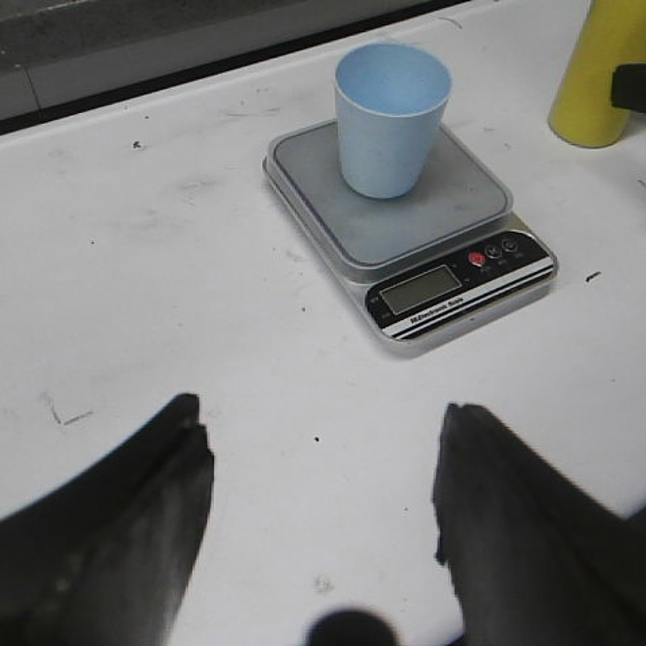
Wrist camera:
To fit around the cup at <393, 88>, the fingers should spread 6.4 cm.
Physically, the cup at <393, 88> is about 10.0 cm in length.
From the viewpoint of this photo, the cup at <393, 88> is 45.5 cm away.
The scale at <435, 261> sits 45.6 cm from the camera.
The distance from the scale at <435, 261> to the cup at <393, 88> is 12.3 cm.
